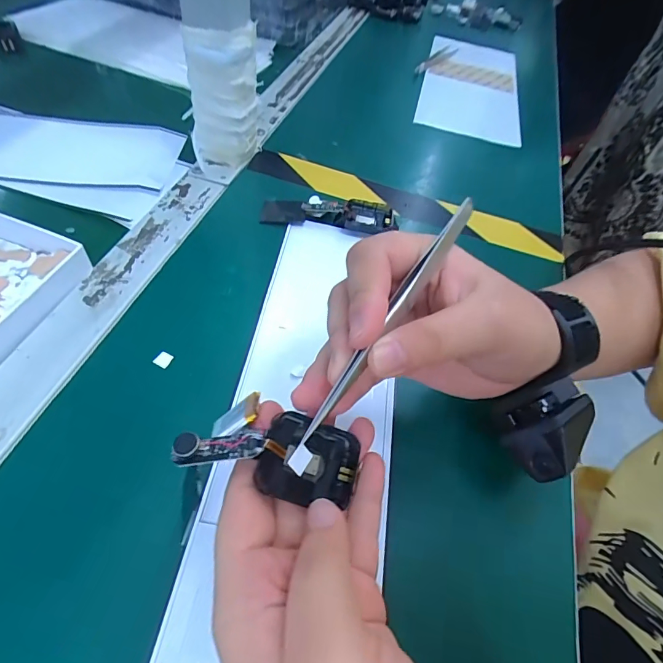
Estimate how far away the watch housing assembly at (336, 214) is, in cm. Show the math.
Endpoints: (262, 207), (396, 221)
Physical span ≈ 11.3 cm
Span in pixels = sqrt((396 - 262)^2 + (221 - 207)^2) = 135 px
Focal length ≈ 420 px
Distance from the camera = focal length * physical span / span in pixels = 420 * 11.3 / 135 = 35.2 cm
